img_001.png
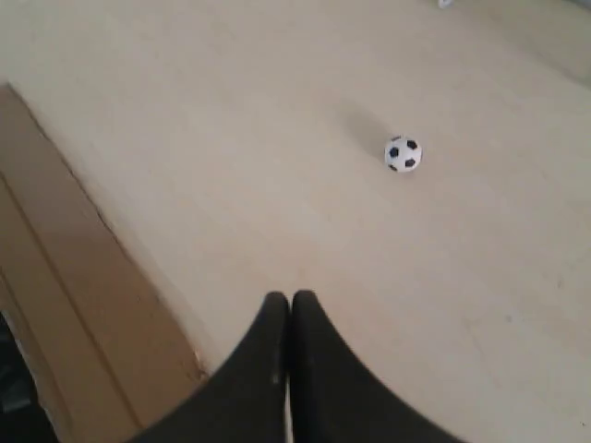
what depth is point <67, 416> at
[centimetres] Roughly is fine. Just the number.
40

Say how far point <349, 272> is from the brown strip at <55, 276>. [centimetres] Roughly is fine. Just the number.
29

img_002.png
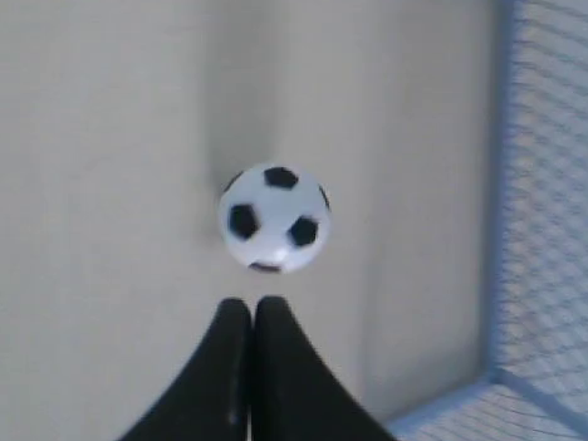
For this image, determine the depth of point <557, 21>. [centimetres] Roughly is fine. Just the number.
26

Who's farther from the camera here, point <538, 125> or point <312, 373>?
point <538, 125>

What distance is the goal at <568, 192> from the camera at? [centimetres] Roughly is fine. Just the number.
29

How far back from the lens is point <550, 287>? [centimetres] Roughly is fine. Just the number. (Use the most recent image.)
30

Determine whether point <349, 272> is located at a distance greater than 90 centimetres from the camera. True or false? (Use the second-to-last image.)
False

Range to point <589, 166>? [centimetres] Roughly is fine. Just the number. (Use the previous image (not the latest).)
42

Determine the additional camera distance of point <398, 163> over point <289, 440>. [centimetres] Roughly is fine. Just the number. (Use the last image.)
15

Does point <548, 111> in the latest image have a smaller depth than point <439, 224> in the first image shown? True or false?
True

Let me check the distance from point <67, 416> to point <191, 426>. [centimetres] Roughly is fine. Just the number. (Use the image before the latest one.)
41

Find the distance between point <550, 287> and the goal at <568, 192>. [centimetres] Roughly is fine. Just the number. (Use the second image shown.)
4

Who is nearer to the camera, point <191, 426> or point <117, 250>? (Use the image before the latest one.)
point <191, 426>

